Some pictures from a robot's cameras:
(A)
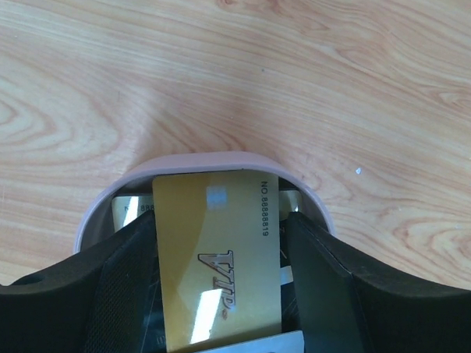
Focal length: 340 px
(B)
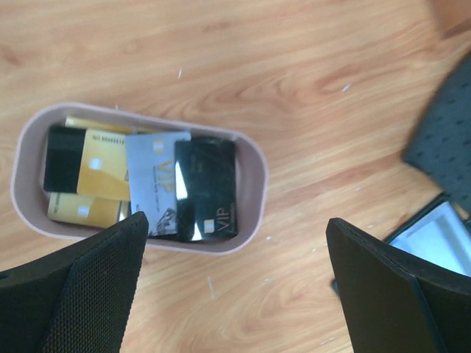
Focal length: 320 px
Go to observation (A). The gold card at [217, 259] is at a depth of 0.146 meters.
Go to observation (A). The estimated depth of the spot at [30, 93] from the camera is 0.151 meters.
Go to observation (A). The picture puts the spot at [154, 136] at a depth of 0.160 meters.
